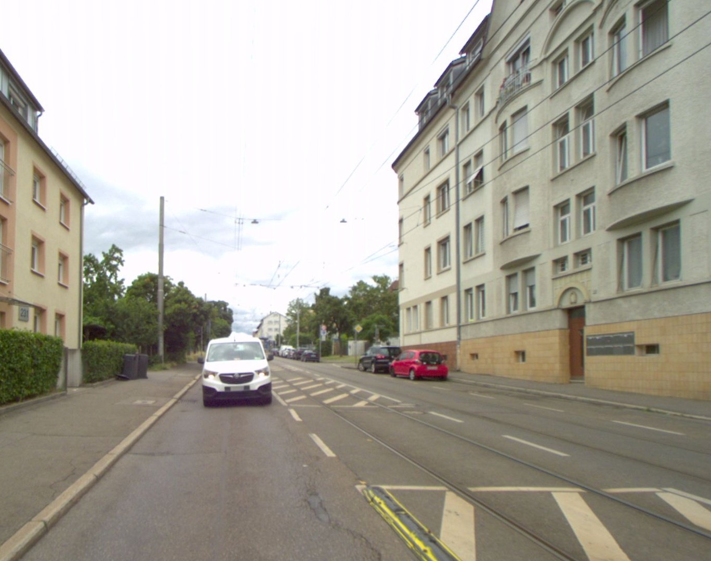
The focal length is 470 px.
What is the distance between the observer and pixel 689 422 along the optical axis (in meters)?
11.5

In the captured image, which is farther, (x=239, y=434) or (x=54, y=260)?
(x=54, y=260)

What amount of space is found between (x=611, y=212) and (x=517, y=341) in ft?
21.0

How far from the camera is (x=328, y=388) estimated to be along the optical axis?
16.1m

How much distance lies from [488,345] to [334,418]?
15862 mm

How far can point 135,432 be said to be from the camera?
7.74m

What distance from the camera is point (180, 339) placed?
32194 millimetres

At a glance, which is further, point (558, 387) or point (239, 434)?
point (558, 387)

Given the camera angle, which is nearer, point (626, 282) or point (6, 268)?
point (6, 268)

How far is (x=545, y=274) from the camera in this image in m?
20.9

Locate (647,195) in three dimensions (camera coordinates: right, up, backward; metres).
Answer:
(7.69, 2.16, -16.36)

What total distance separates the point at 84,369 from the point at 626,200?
17494mm

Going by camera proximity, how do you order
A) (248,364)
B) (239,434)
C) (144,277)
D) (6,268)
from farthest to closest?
(144,277), (6,268), (248,364), (239,434)

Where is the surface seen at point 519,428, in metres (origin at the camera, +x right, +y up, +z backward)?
(2.95, -2.86, -9.78)

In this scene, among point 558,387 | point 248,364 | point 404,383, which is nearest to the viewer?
point 248,364

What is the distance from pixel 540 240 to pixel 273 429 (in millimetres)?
15887

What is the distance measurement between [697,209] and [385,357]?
1530cm

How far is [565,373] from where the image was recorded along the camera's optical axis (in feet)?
63.8

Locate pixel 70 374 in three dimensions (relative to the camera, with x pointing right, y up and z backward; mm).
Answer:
(-9089, -2912, -13197)

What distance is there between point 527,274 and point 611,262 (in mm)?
4527

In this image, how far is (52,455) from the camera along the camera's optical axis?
18.6ft

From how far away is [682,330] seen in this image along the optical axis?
15197 millimetres

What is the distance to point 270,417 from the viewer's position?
959 cm
